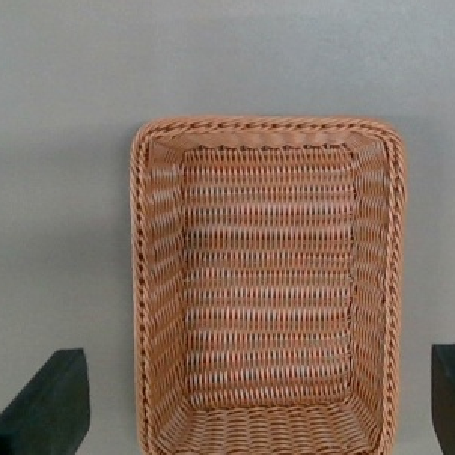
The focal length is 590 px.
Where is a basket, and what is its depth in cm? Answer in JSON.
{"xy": [267, 217], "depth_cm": 56.9}
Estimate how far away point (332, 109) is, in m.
0.565
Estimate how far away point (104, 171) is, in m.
0.565
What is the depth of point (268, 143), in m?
0.551
